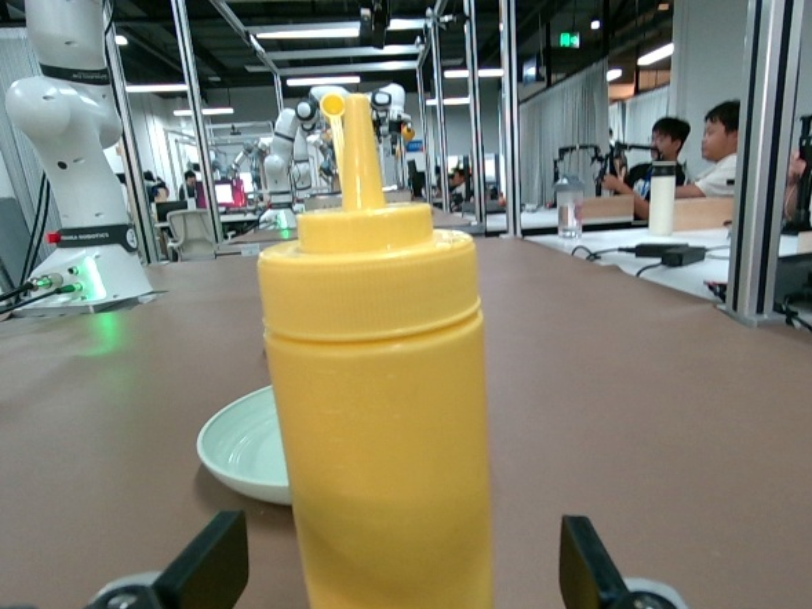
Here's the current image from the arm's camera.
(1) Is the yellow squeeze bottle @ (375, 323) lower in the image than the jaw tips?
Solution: Nope.
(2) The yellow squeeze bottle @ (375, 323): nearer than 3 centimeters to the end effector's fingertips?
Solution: Nope.
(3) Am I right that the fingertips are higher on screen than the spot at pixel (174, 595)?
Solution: Yep.
